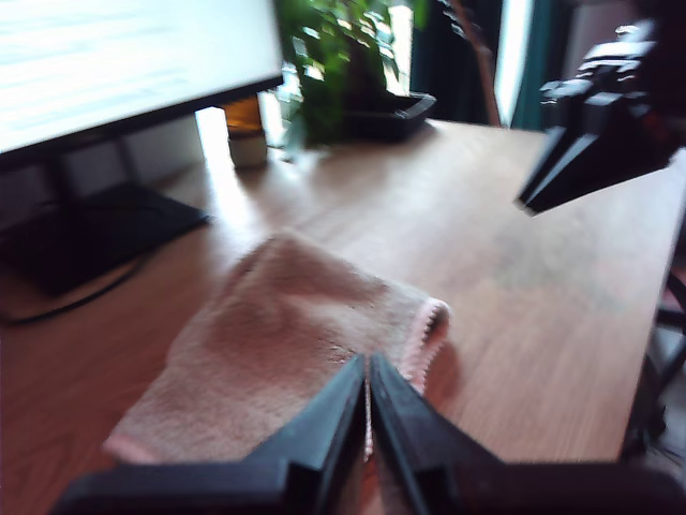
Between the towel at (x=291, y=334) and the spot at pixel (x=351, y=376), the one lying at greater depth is the towel at (x=291, y=334).
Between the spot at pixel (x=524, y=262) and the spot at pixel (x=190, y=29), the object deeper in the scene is the spot at pixel (x=190, y=29).
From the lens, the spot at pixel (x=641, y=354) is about 13.2 inches away.
